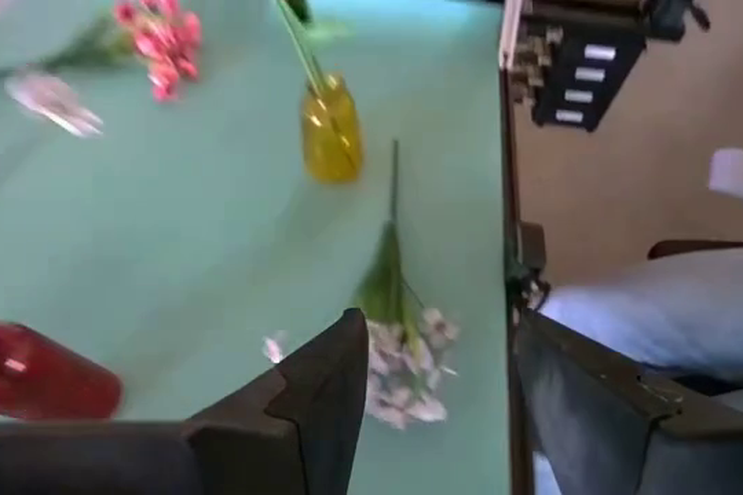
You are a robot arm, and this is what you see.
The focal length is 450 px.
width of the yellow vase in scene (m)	0.05
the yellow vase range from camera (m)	0.43
